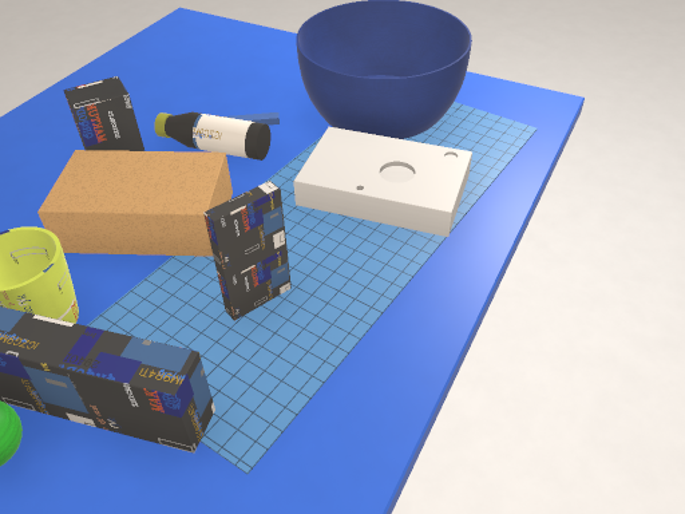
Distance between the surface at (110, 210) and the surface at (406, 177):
12 inches
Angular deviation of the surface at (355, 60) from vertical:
26 deg
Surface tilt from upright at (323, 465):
90 deg
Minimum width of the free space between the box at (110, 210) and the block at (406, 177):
3 inches
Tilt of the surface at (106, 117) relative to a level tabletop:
90 deg
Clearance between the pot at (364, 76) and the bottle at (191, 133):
3 inches
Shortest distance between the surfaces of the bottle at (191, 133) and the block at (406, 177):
3 inches
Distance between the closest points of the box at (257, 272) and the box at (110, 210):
3 inches
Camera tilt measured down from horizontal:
44 deg
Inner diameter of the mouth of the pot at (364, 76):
8 inches
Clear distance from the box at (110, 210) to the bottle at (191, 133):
2 inches
